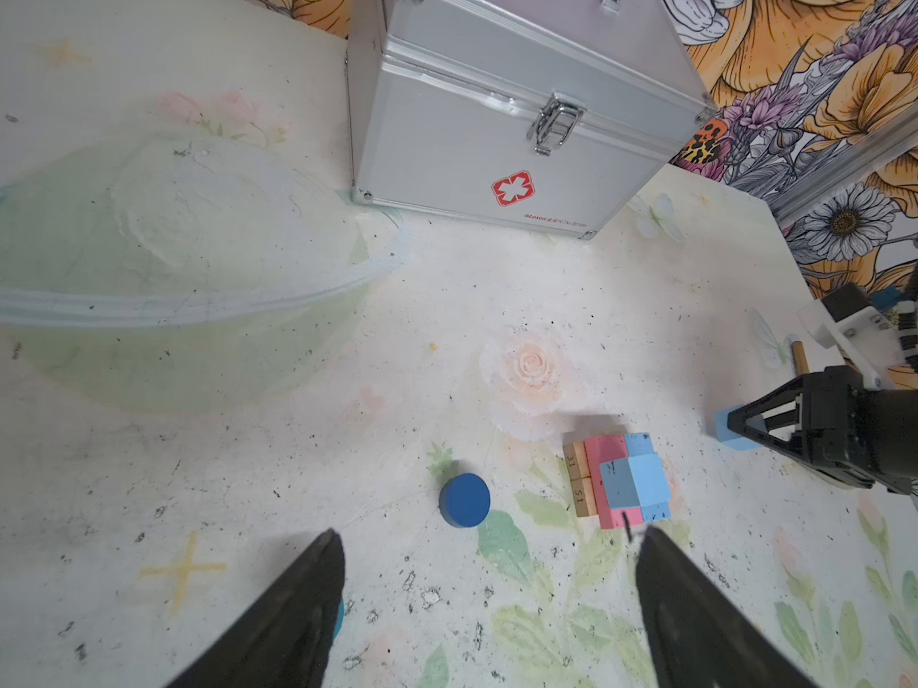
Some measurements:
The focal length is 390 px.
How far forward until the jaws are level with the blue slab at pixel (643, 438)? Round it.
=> ~0.18 metres
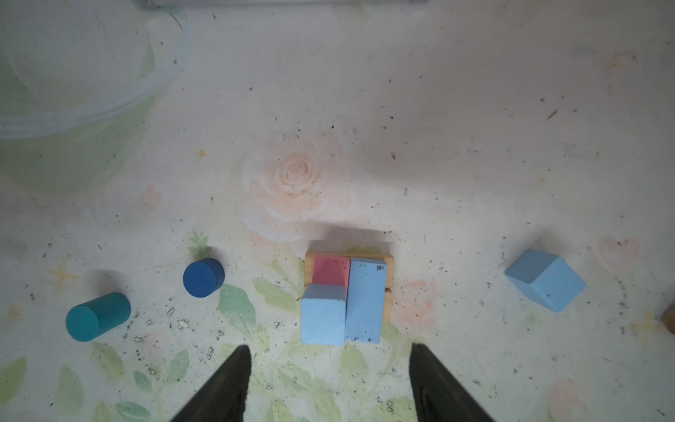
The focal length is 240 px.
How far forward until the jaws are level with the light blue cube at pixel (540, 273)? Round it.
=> ~0.08 metres
